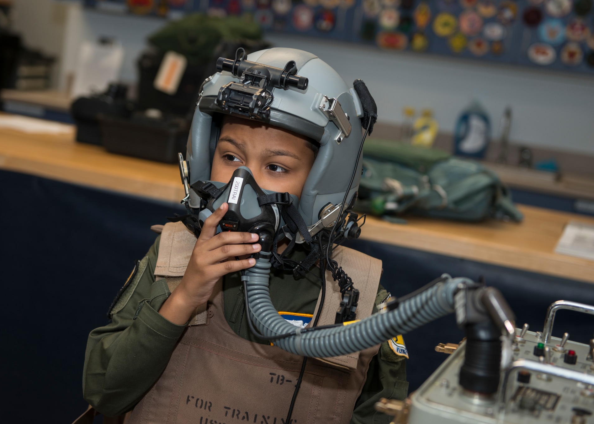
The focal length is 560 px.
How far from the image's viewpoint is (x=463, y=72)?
4092mm

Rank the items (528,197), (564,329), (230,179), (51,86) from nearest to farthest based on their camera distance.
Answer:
(230,179)
(564,329)
(528,197)
(51,86)

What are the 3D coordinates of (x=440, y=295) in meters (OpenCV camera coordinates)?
(0.17, 0.10, 0.67)

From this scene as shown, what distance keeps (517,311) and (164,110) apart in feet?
6.93

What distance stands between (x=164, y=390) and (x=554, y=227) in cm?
166

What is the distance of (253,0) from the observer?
14.1ft

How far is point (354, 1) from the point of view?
4.08m

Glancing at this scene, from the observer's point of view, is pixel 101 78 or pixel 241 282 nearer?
pixel 241 282

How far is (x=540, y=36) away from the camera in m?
3.76

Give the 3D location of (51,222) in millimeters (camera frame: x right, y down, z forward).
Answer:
(-864, 38, 1967)

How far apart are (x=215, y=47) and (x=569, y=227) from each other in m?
1.98

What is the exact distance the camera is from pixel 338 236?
117 centimetres

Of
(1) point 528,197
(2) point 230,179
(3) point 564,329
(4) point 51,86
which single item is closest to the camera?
(2) point 230,179

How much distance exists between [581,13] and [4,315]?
3.75 metres

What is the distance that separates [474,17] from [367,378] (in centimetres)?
330

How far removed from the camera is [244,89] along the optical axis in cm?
102

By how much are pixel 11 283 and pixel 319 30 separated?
2968 millimetres

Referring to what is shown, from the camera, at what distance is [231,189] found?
103 cm

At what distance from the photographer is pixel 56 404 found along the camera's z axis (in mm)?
1899

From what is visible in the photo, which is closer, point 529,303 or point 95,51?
point 529,303

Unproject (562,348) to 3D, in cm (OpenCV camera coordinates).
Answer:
(40, 20, 84)

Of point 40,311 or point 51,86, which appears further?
point 51,86

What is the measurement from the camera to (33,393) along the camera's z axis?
193 centimetres
